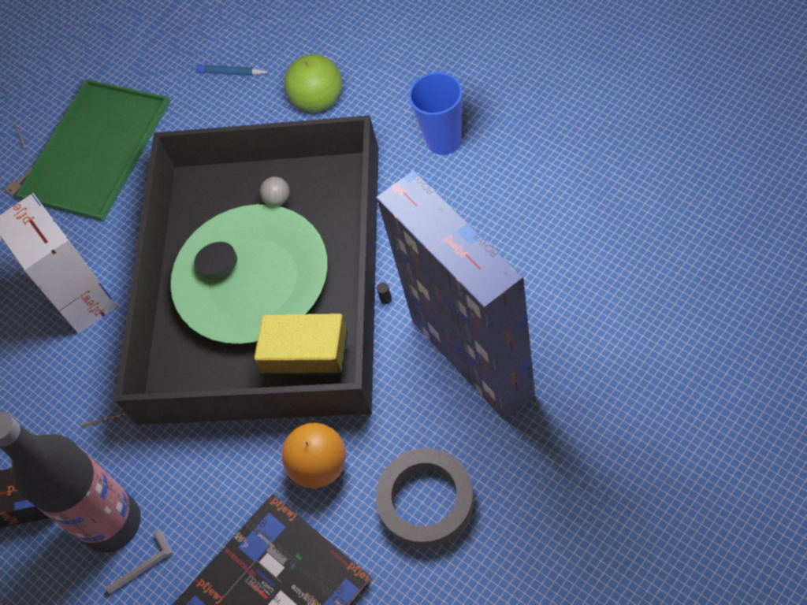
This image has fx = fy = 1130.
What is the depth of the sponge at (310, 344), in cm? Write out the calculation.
Physical size ≈ 10.7 cm
Endpoints: (257, 345), (345, 344)
Size in pixels = sqrt((345 - 257)^2 + (345 - 344)^2) = 88 px
Distance from the camera = focal length * physical size / size in pixels = 1130 * 10.7 / 88 = 137.4 cm
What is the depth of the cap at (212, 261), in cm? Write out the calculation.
Physical size ≈ 5.5 cm
Endpoints: (196, 270), (234, 251)
Size in pixels = sqrt((234 - 196)^2 + (270 - 251)^2) = 42 px
Distance from the camera = focal length * physical size / size in pixels = 1130 * 5.5 / 42 = 148.0 cm
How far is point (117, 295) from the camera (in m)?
1.52
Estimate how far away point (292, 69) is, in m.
1.58
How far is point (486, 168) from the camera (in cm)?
153.7
